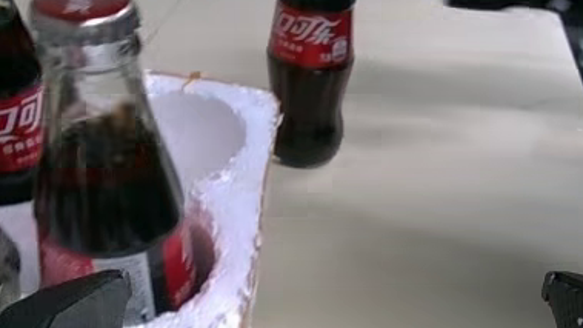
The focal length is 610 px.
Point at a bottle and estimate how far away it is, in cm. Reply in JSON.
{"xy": [311, 56], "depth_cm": 36.5}
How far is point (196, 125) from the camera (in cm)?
28.0
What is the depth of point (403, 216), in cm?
38.2
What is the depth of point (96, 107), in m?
0.17
